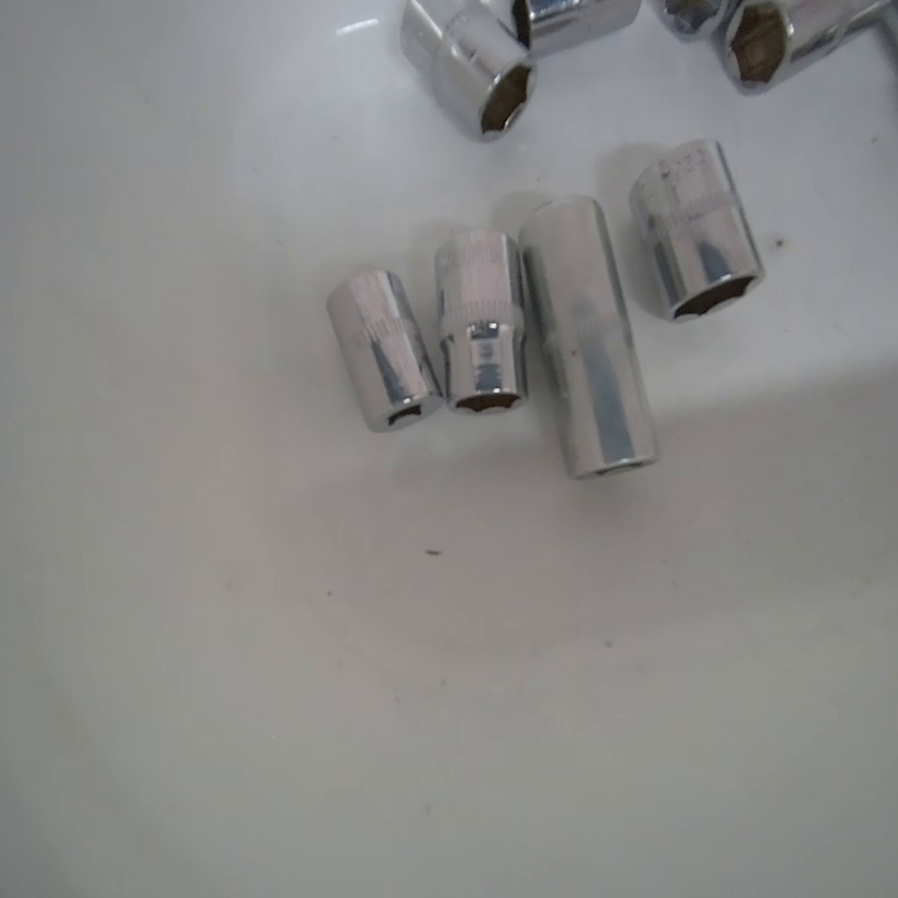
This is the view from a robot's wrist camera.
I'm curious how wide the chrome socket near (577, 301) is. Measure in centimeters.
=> Approx. 1.6 centimeters
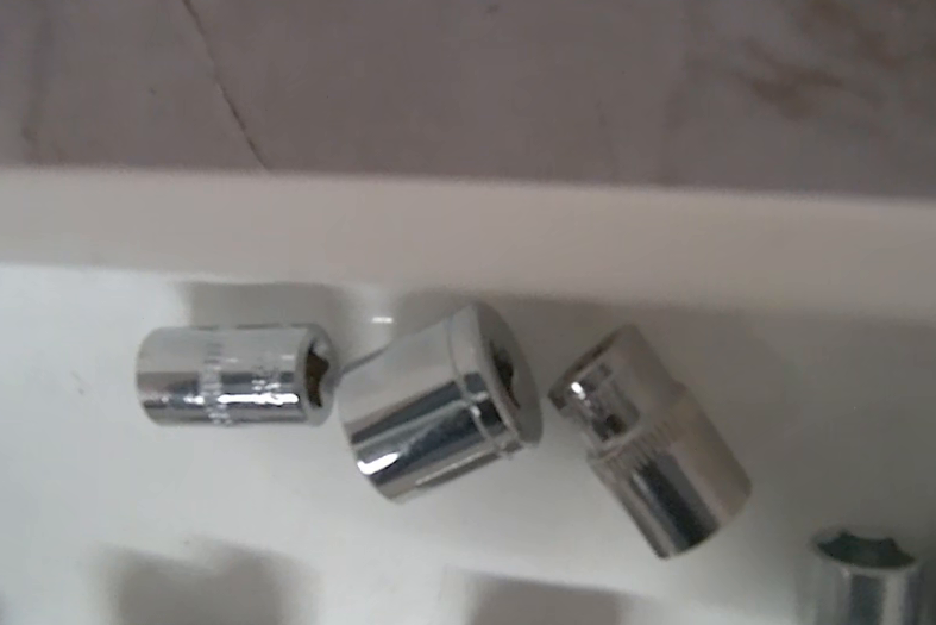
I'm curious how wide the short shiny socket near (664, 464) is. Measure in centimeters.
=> Approx. 1.5 centimeters
